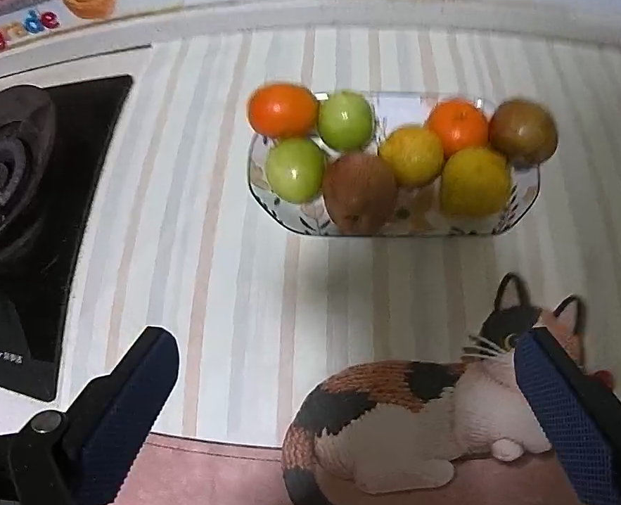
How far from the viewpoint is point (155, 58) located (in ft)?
1.656

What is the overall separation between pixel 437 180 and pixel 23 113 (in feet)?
1.678

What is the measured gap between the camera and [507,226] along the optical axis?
0.349m

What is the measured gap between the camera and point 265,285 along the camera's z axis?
0.380 meters

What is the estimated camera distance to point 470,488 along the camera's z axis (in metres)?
0.299

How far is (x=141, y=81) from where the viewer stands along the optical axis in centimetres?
49.0

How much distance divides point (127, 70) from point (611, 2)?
657 millimetres

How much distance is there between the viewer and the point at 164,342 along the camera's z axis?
0.354ft

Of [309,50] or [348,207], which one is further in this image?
[309,50]

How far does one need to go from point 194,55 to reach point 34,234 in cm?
29.5

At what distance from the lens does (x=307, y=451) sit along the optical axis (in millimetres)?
326

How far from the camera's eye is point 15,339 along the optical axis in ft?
1.231

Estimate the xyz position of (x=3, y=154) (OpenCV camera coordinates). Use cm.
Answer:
(-39.8, -11.2, 44.3)

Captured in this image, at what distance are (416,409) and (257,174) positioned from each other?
0.819 feet

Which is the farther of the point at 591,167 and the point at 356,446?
the point at 591,167

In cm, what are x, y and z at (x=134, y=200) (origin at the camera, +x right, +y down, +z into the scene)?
(-18.5, -5.0, 42.5)

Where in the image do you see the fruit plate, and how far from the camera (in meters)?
(517, 213), 0.354 meters

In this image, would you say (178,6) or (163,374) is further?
(178,6)

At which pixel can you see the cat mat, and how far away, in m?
(411, 418), 0.327 m
